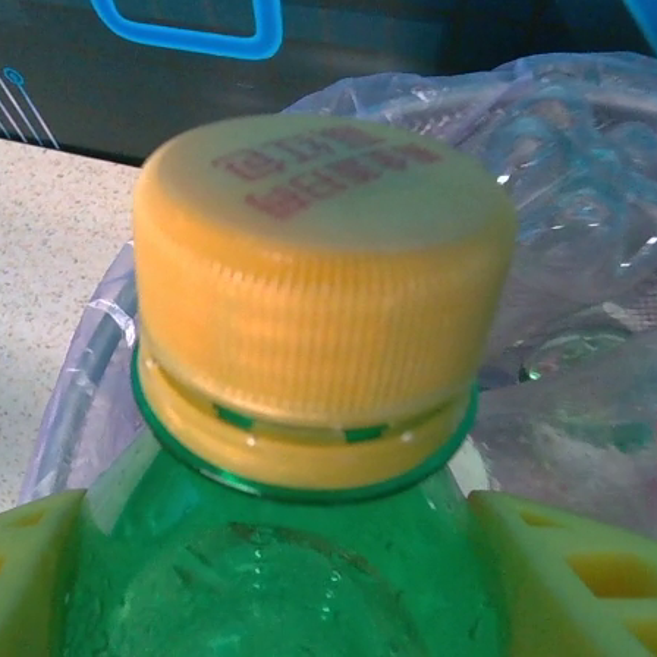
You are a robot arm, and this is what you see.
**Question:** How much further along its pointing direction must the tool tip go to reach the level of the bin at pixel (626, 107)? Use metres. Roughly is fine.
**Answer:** Around 0.11 m.

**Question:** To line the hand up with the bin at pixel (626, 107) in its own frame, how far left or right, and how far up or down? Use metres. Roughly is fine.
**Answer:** 0.10 m to the right / 0.05 m up.

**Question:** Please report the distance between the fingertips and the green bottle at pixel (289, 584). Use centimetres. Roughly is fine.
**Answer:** Around 2 cm.

